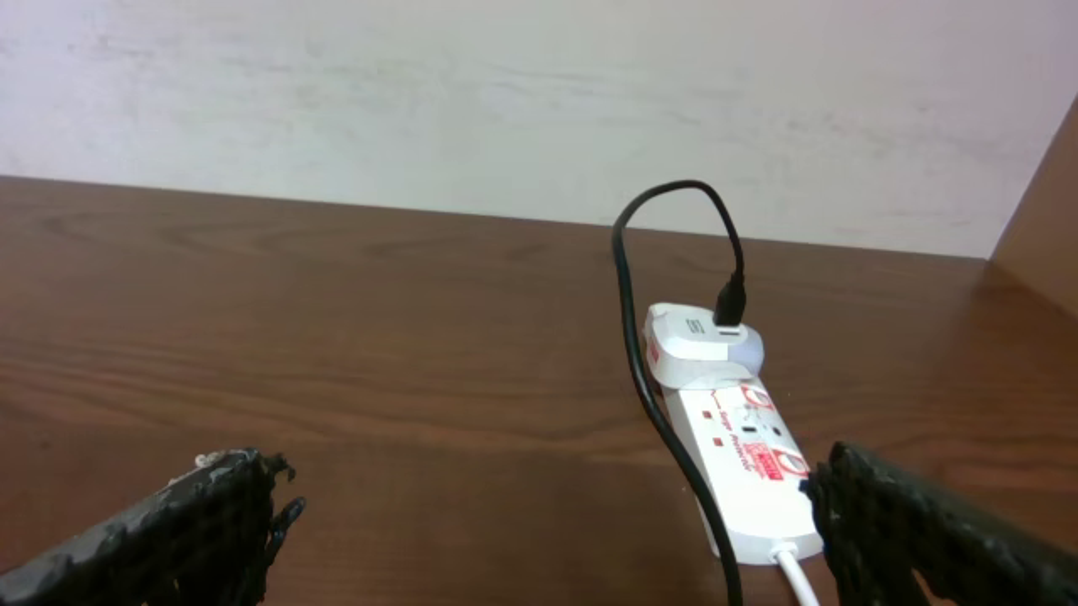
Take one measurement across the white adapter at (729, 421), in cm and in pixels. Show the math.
Actual span ≈ 15.4 cm
Edges: (687, 307), (779, 553)
Span in the image = √((779 - 687)² + (553 - 307)²) = 263 px
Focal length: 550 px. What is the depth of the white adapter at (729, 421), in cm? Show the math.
Depth = focal length × actual span / span in the image = 550 × 15.4 / 263 = 32.2 cm
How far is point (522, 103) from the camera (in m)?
0.561
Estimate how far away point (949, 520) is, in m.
0.065
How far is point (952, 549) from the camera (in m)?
0.063
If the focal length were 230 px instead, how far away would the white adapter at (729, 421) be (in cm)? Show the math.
Depth = focal length × actual span / span in the image = 230 × 15.4 / 263 = 13.5 cm
